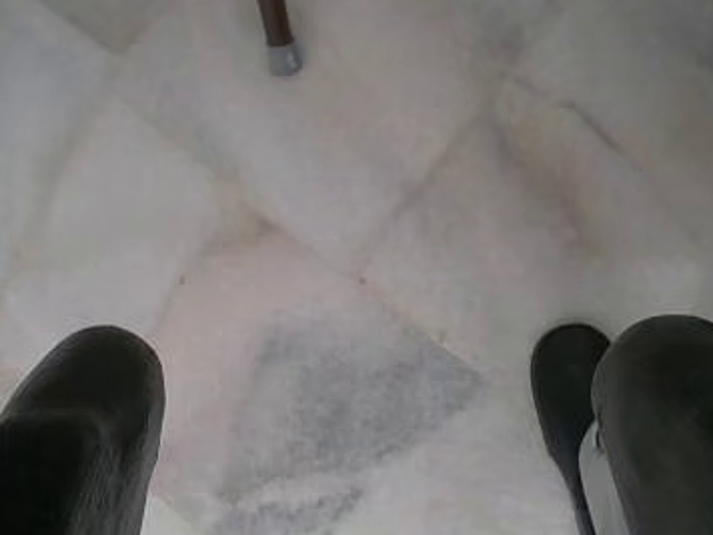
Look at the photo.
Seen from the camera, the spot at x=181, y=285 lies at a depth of 0.652 meters.
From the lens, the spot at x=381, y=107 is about 0.638 meters away.
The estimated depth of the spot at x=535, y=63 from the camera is 0.625 meters.
